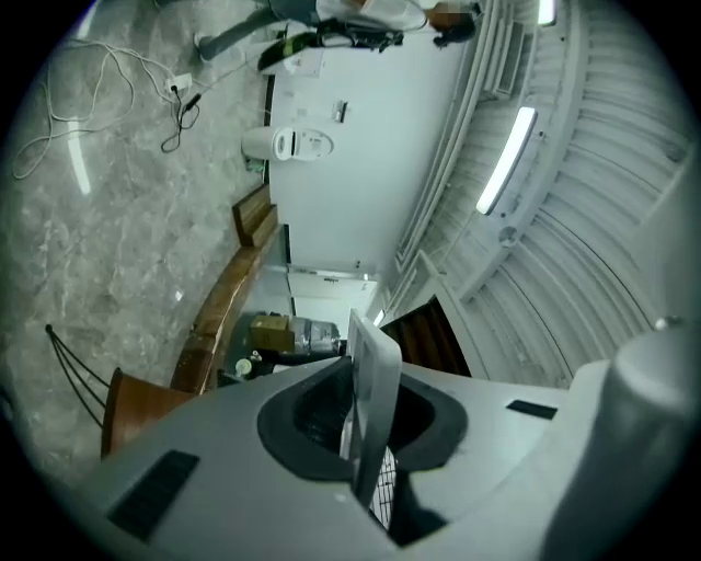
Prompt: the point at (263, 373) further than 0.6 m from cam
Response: Yes.

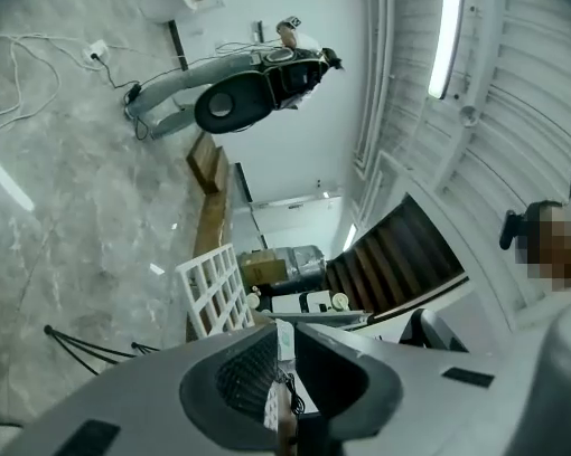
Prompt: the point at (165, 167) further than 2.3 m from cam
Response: No.

